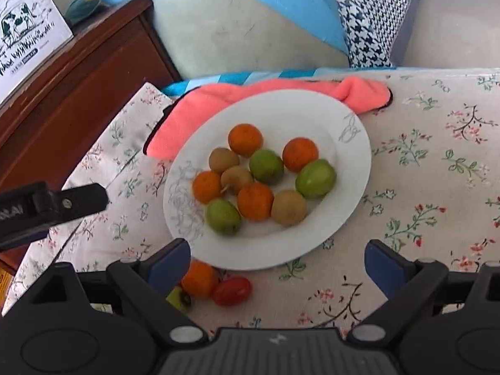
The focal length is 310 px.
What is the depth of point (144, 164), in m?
0.386
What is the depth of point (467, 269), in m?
0.180
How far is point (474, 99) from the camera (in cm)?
27.9
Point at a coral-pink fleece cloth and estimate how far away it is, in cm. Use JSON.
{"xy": [365, 92], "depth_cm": 30.9}
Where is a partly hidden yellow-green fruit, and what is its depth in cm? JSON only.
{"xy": [178, 298], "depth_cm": 21.5}
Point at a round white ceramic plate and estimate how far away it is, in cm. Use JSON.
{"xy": [348, 157], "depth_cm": 26.2}
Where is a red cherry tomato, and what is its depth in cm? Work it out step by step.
Location: (232, 290)
Edge pixels: (221, 281), (243, 302)
Span in the image = sqrt((243 - 221)^2 + (302 - 281)^2) = 30 px
Physical span ≈ 2.2 cm
Distance from the camera = focal length * physical span / span in the image = 310 * 2.2 / 30 = 22.7 cm
